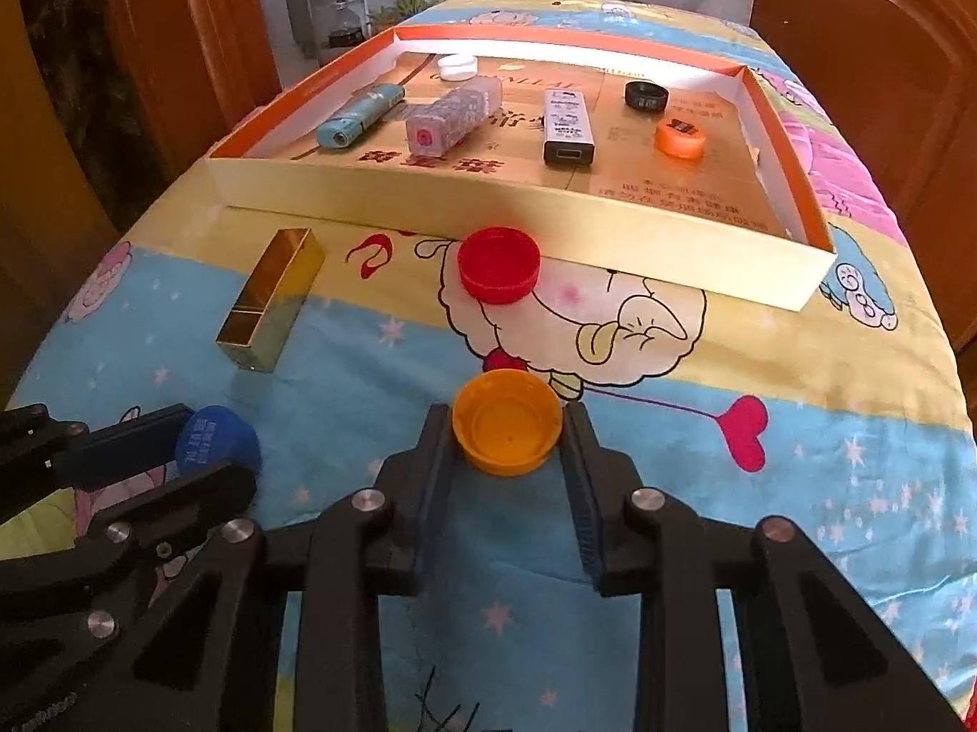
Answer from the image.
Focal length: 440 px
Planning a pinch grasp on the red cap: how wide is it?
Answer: ~0.030 metres
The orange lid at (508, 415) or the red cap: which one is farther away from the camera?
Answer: the red cap
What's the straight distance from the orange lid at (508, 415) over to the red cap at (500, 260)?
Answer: ~0.064 metres
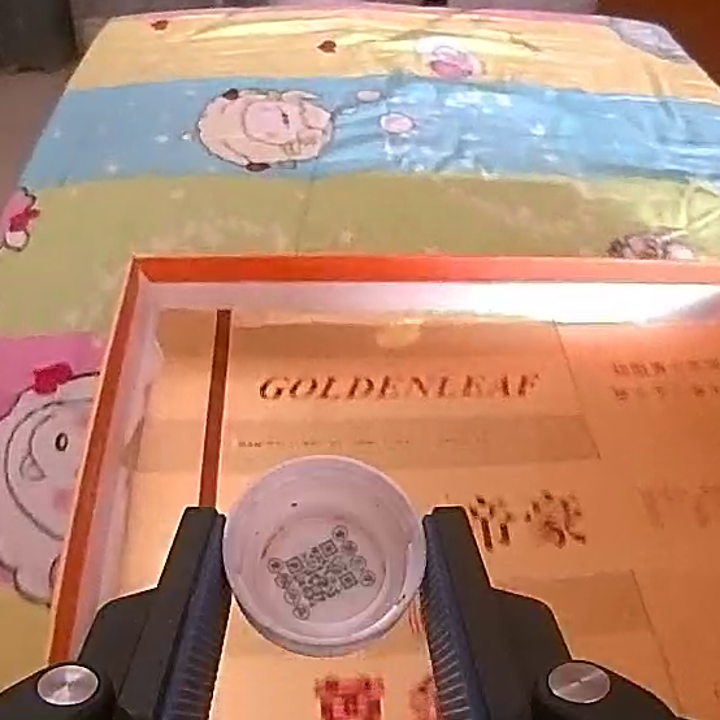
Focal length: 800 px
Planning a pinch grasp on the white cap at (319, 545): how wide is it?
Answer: ~0.030 metres
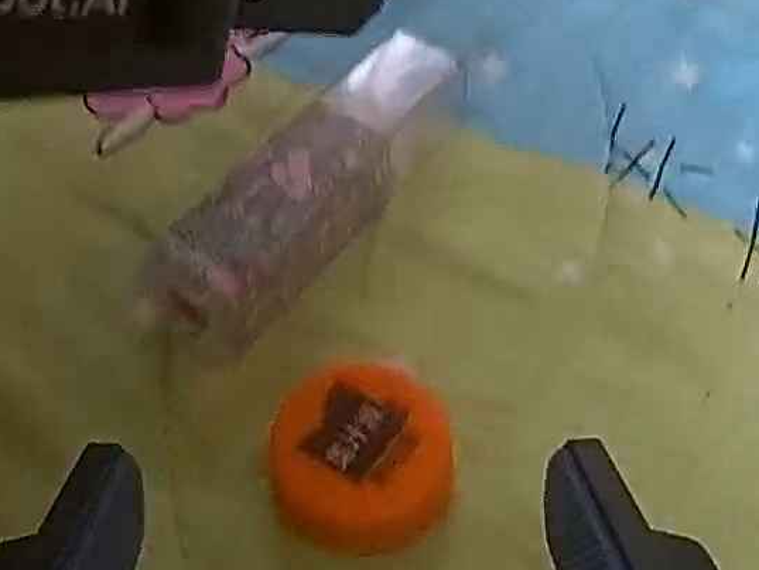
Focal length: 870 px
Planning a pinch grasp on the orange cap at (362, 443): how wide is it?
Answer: ~0.029 metres
